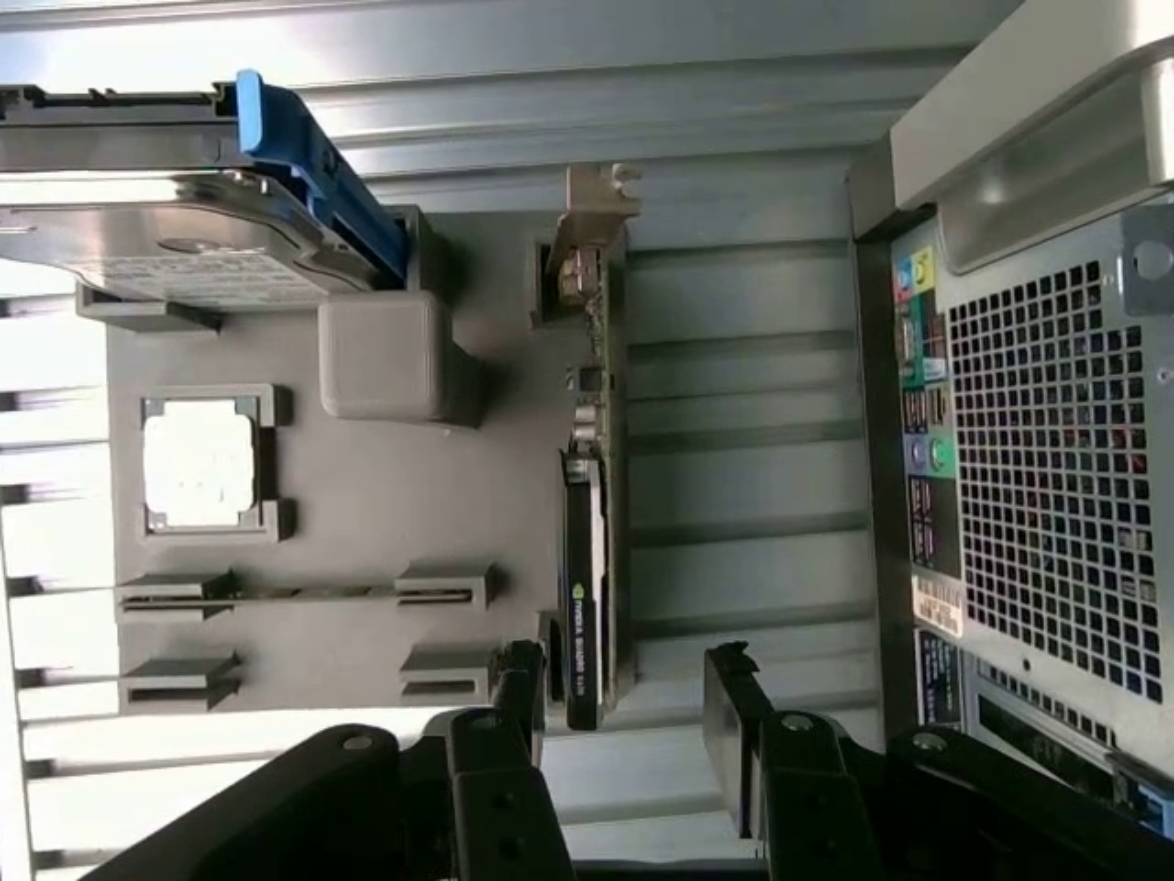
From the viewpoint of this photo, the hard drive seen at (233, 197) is 16.4 cm away.
